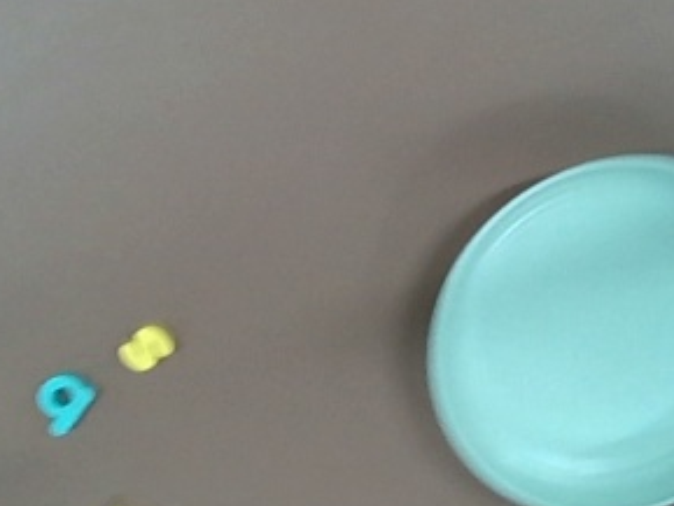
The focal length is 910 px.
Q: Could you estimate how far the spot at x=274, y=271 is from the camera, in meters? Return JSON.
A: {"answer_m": 0.472}
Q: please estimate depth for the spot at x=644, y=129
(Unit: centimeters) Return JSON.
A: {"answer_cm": 46.3}
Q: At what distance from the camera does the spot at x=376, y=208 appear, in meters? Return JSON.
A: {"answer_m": 0.466}
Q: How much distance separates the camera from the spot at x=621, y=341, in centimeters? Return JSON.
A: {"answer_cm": 48.7}
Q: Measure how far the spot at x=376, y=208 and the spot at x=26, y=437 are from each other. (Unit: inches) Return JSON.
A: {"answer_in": 8.9}
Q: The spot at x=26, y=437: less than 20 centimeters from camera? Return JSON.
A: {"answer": false}
